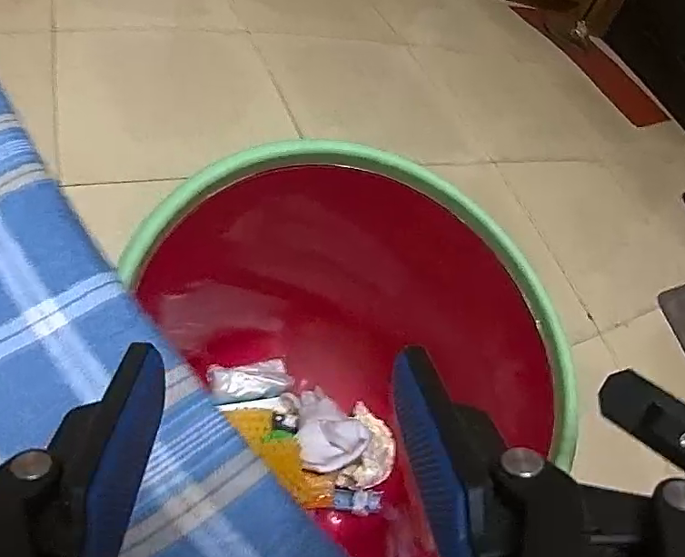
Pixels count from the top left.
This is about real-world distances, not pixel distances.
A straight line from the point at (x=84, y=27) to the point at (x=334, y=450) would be 1.182 metres long.
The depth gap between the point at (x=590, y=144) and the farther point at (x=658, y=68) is 0.563 metres.
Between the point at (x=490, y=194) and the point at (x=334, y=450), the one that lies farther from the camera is the point at (x=490, y=194).
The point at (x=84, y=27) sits 1.127 metres from the camera.
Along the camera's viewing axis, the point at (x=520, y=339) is 0.322 metres out.
